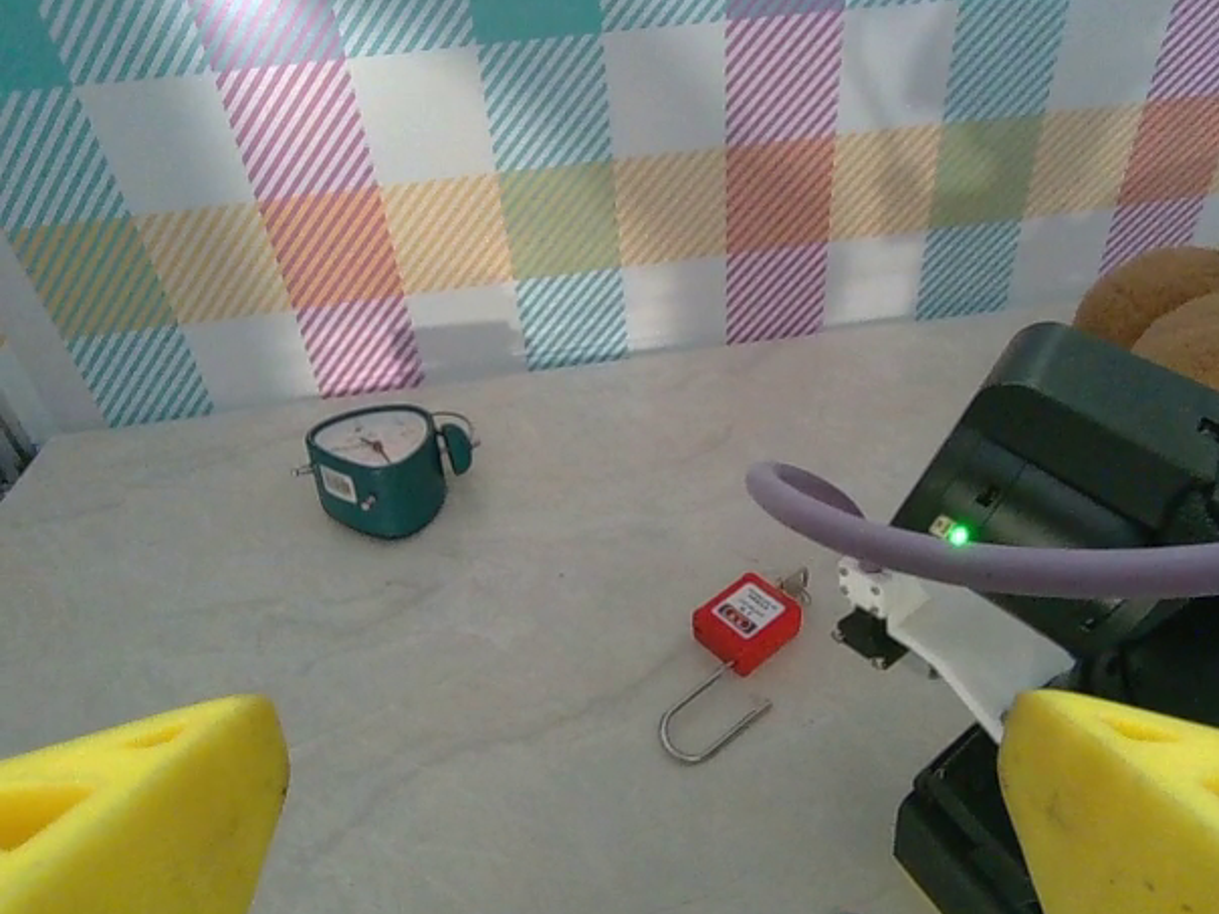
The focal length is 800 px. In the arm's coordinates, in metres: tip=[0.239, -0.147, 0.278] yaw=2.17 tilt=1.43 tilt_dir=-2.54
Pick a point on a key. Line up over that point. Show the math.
Key: at (802, 584)
Going straight down, the gripper lands: below the image
Gap right in the image ≈ 0.089 m
Gap up in the image ≈ 0.270 m
Image right, in the arm's axes = (cos(yaw), sin(yaw)) = (cos(2.17), sin(2.17)) = (-0.564, 0.826)
Image up, in the arm's axes = (-sin(yaw), cos(yaw)) = (-0.826, -0.564)
Move = gap right · image right + gap up · image up = 0.089 · (-0.564, 0.826) + 0.270 · (-0.826, -0.564) = (-0.273, -0.079) m
New position = tip + move = (0.239, -0.147) + (-0.273, -0.079) = (-0.034, -0.226) m
Length of the move = √((-0.273)² + (-0.079)²) = 0.284 m
Already lined up (within 0.02 m)? 0.284 ≥ 0.02, so no
